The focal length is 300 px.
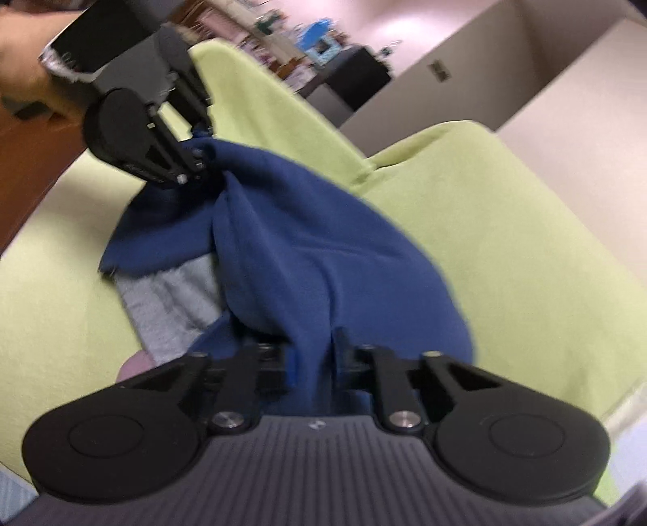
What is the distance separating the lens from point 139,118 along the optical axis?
0.401 ft

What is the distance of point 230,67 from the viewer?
1.686ft

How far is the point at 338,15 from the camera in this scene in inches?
81.07

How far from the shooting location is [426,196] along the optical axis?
57.5 centimetres

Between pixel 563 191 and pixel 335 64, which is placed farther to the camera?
pixel 335 64

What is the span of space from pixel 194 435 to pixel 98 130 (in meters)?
0.142

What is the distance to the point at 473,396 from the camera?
0.202 ft

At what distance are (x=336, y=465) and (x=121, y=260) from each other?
21.4cm

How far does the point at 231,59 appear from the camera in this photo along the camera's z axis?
19.80 inches

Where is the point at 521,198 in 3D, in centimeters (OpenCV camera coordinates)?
(37.3, -12.3, 45.6)

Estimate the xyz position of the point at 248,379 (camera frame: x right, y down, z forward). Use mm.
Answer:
(-19, 31, 76)

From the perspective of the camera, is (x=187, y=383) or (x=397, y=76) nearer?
(x=187, y=383)

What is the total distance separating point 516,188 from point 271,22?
70.71 inches

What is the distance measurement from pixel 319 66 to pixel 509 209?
1775 millimetres

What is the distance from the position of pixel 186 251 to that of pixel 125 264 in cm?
5.0

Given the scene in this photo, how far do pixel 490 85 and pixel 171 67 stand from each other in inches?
88.86

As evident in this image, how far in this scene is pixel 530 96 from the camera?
167.8 cm

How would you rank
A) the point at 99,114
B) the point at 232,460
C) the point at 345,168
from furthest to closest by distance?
the point at 345,168, the point at 99,114, the point at 232,460

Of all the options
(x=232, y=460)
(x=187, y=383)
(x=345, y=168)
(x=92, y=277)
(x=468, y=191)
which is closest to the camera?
(x=232, y=460)

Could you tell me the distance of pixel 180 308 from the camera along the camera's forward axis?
19.5 cm

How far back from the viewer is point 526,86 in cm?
161.0

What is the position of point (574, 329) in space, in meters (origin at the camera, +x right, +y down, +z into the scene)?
(0.365, 0.093, 0.308)

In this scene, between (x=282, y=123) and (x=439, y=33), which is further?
(x=439, y=33)
